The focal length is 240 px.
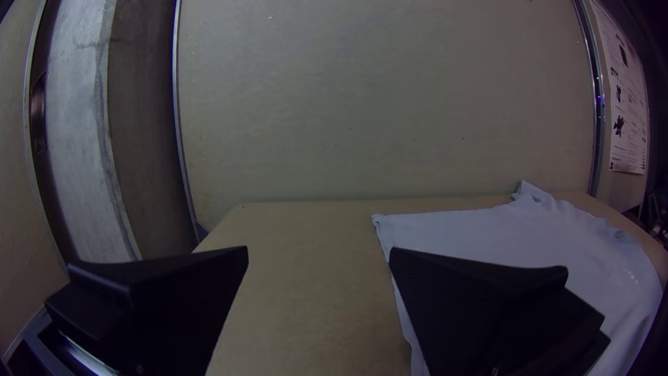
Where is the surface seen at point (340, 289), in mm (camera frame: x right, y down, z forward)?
(25, 115, 264)

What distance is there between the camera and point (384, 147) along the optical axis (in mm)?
549

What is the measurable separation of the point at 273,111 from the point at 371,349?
20.08 inches

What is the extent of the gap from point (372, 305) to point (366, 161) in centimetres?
38.4

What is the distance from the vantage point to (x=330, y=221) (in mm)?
431

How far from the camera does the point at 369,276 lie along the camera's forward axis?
0.930 feet

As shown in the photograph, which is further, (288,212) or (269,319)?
(288,212)

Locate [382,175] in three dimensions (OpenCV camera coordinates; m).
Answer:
(0.154, -0.038, 0.571)

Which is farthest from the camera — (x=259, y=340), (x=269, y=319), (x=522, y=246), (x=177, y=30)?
(x=177, y=30)

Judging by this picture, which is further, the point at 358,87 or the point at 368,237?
the point at 358,87

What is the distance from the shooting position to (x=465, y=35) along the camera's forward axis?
43.5cm

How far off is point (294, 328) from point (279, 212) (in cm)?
28.9

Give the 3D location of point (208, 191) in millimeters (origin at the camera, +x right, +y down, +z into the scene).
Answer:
(-303, 2, 613)

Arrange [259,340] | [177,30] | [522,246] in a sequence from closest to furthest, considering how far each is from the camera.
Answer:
[259,340] < [522,246] < [177,30]

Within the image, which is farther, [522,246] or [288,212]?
[288,212]

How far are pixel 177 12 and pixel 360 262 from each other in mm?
758

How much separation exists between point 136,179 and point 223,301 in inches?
21.82

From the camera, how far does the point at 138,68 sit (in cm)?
40.7

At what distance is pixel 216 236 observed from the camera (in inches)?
15.50

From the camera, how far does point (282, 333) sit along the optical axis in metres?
0.203

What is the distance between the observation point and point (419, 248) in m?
0.330

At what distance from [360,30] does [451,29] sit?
24.3 cm

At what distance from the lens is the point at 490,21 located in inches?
15.95
